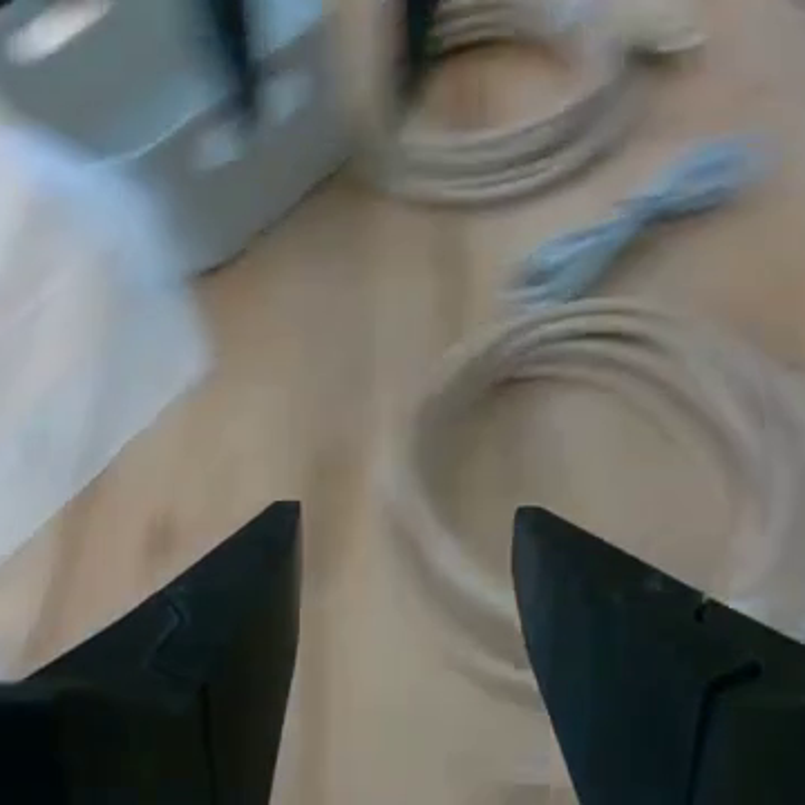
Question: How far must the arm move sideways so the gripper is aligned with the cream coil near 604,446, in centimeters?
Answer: Estimate: 8.7 cm to the right.

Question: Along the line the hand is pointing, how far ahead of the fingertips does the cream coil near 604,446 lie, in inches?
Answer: Something like 6.0 in.

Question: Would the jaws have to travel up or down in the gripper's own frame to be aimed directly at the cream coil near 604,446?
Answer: Move the gripper down.

